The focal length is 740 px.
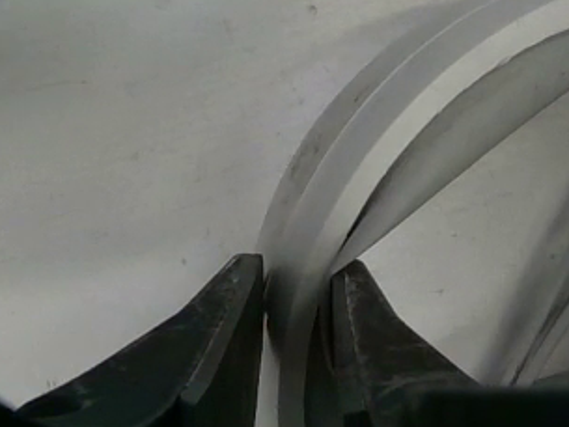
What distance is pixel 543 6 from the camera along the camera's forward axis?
133 mm

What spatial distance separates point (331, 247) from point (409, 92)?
1.25 inches

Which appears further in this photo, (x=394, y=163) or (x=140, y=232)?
(x=140, y=232)

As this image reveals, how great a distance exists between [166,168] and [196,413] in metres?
0.14

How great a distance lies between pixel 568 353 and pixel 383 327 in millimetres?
170

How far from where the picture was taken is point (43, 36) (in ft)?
0.65

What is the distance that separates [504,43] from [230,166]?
102mm

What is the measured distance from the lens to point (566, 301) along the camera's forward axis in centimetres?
23.9

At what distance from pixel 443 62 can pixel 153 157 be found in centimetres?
10.4

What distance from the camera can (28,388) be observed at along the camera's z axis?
23.0 centimetres

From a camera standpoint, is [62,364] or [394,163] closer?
[394,163]

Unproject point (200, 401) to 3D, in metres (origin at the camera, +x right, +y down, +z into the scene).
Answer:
(-0.009, 0.020, 0.080)

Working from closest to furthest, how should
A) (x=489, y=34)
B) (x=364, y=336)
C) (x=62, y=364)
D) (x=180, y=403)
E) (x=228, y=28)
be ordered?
(x=180, y=403)
(x=364, y=336)
(x=489, y=34)
(x=228, y=28)
(x=62, y=364)

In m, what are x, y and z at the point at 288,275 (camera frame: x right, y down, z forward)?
(0.001, 0.011, 0.137)

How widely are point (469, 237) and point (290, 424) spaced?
105 millimetres

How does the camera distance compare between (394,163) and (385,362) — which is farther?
(394,163)

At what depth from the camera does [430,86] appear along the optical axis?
13.0 cm

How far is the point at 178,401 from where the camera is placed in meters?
0.08

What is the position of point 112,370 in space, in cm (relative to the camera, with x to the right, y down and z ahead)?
(-2.1, 1.9, 9.0)

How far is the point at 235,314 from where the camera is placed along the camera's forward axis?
0.369 ft

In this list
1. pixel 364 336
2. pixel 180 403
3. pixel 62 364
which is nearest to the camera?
pixel 180 403

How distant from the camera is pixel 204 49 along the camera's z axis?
0.20 meters

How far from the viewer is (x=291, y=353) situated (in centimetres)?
14.2
